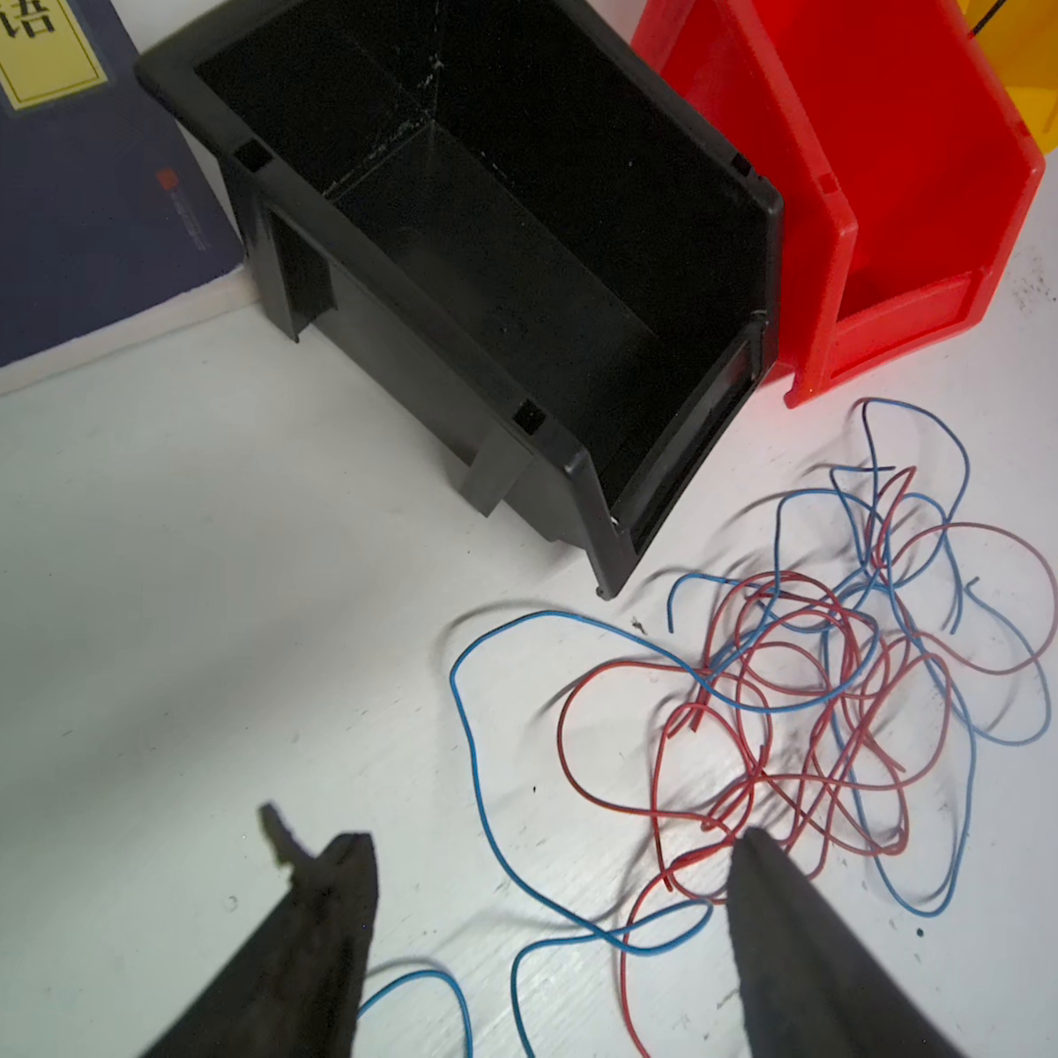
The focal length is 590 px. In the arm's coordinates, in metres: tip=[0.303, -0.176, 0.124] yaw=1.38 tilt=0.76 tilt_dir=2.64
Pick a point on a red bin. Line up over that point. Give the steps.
Red bin: at (912, 182)
Going straight down, the gripper lands at: (460, 766)
Error right in the picture: about 0.199 m
Error up in the picture: about 0.237 m
Picture right, in the arm's axes = (cos(yaw), sin(yaw)) = (cos(1.38), sin(1.38)) = (0.190, 0.982)
Picture up, in the arm's axes = (-sin(yaw), cos(yaw)) = (-0.982, 0.190)
Move = error right * picture right + error up * picture up = 0.199 * (0.190, 0.982) + 0.237 * (-0.982, 0.190) = (-0.195, 0.240) m
Goal = tip + move = (0.303, -0.176) + (-0.195, 0.240) = (0.108, 0.064) m
Distance to move = sqrt((-0.195)^2 + 0.240^2) = 0.309 m
Lined up before the move (within 0.02 m)? 0.309 >= 0.02, so no
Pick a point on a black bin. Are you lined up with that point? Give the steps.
Black bin: at (361, 249)
Going straight down, the gripper lands at: (460, 766)
Error right in the picture: about -0.039 m
Error up in the picture: about 0.122 m
Picture right, in the arm's axes = (cos(yaw), sin(yaw)) = (cos(1.38), sin(1.38)) = (0.190, 0.982)
Picture up, in the arm's axes = (-sin(yaw), cos(yaw)) = (-0.982, 0.190)
Move = error right * picture right + error up * picture up = -0.039 * (0.190, 0.982) + 0.122 * (-0.982, 0.190) = (-0.127, -0.015) m
Goal = tip + move = (0.303, -0.176) + (-0.127, -0.015) = (0.176, -0.191) m
Distance to move = sqrt((-0.127)^2 + (-0.015)^2) = 0.128 m
Lined up (within 0.02 m)? 0.128 >= 0.02, so no
